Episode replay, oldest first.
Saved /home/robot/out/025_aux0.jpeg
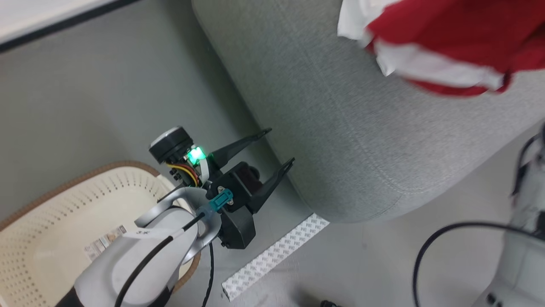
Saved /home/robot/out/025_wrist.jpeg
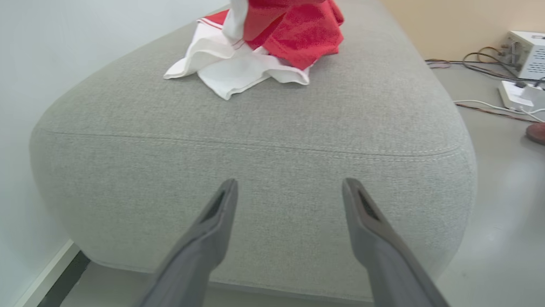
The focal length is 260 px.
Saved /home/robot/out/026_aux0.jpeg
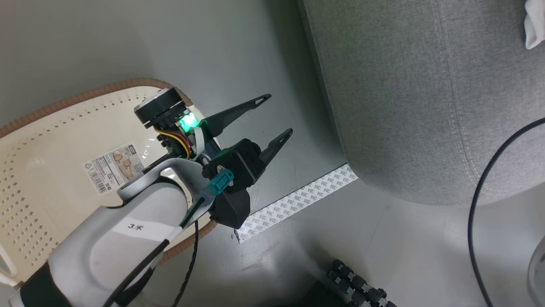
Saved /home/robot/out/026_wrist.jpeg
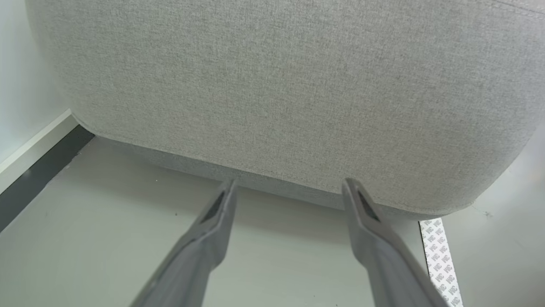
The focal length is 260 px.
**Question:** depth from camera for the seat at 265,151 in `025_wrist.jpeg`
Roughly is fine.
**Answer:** ~26 centimeters

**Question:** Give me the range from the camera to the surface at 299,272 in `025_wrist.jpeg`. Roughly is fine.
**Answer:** ~29 centimeters

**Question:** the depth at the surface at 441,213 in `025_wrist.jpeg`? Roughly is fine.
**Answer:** ~25 centimeters

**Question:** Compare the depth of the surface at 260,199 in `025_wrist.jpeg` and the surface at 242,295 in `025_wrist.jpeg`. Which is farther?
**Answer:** the surface at 242,295 in `025_wrist.jpeg`

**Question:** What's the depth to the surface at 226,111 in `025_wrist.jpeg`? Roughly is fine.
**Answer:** ~29 centimeters

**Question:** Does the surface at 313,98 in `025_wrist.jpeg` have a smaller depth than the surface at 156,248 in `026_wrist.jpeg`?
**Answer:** yep

